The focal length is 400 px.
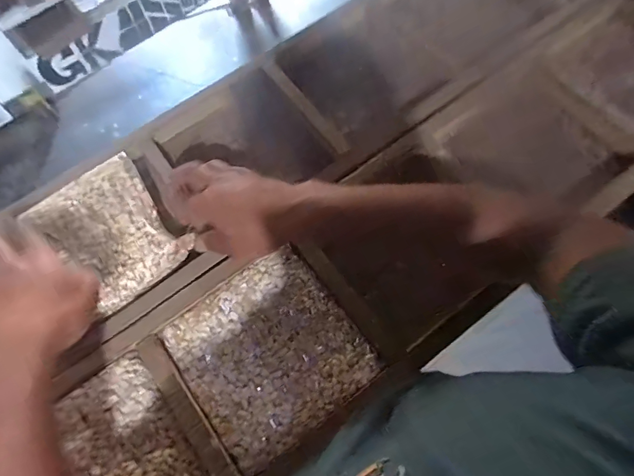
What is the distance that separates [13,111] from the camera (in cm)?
174.3

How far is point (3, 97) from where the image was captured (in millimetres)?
1574

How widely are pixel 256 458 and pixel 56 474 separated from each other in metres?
0.165

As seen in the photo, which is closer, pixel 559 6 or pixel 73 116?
pixel 559 6

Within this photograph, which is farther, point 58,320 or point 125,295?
point 125,295

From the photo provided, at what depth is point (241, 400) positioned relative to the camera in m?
0.405

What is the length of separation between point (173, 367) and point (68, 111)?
1912 mm

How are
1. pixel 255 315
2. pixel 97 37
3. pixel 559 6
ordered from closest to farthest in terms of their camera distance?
pixel 255 315 < pixel 559 6 < pixel 97 37

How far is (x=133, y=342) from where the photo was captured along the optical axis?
0.423m

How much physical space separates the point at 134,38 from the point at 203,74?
0.404 meters

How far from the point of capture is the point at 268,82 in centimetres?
53.8

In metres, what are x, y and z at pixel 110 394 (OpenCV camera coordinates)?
(-0.209, 0.157, 0.406)

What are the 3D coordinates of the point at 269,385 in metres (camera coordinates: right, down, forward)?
(-0.049, 0.149, 0.409)

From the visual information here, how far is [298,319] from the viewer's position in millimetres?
430

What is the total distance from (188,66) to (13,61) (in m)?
0.760

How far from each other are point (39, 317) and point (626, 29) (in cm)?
87.8

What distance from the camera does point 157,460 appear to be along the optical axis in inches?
15.39

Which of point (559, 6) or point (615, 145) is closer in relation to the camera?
point (615, 145)

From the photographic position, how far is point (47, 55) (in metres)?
1.544

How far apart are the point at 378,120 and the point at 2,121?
1733 millimetres

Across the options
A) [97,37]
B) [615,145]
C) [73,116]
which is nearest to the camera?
[615,145]

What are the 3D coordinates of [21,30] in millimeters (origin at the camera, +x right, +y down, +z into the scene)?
(-1067, -749, 1441)

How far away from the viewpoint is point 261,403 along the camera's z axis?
15.88 inches
